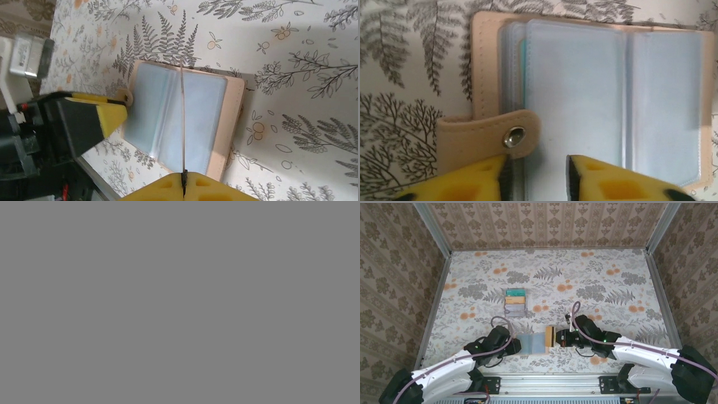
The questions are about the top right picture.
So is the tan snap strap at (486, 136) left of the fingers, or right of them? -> left
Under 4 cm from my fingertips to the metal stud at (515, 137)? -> yes
